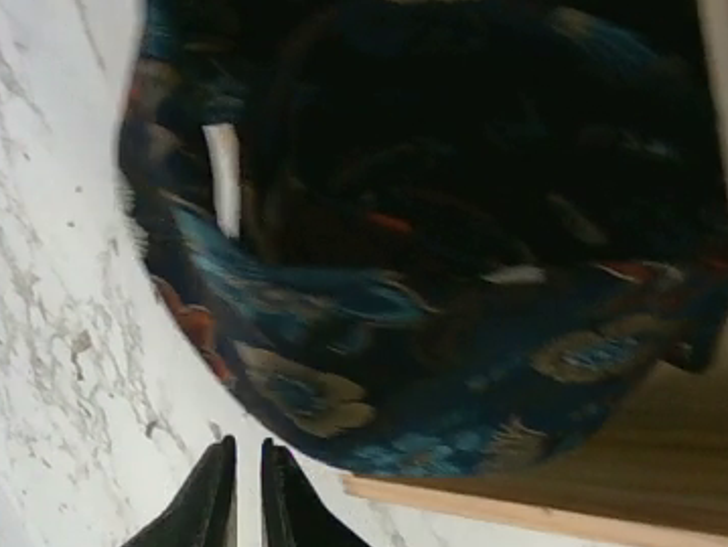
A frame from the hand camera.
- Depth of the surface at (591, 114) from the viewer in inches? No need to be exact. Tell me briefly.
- Somewhere near 6 inches.
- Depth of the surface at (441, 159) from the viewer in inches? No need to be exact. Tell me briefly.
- Somewhere near 7 inches.
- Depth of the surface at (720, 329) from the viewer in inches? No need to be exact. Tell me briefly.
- Somewhere near 7 inches.
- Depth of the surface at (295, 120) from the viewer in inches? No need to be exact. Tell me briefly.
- Somewhere near 5 inches.
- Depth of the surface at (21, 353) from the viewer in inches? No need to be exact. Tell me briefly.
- Somewhere near 18 inches.
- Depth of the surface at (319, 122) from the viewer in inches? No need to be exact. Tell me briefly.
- Somewhere near 6 inches.
